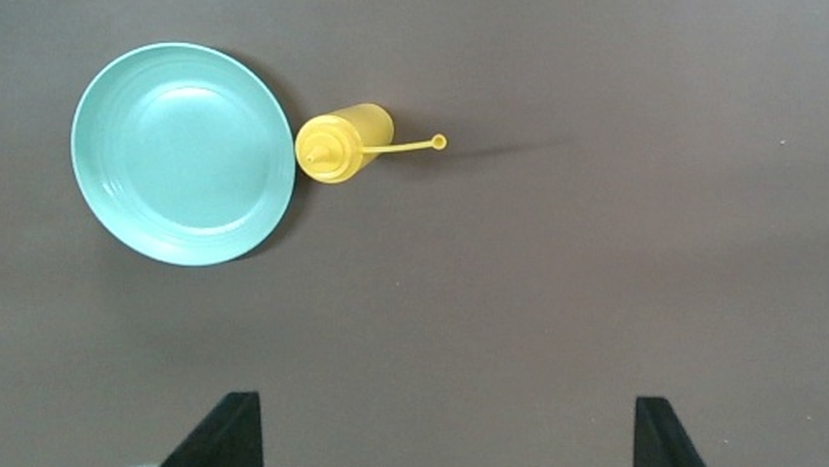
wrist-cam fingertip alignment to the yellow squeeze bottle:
8.9 cm left, 5.3 cm up
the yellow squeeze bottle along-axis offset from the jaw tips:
27.8 cm
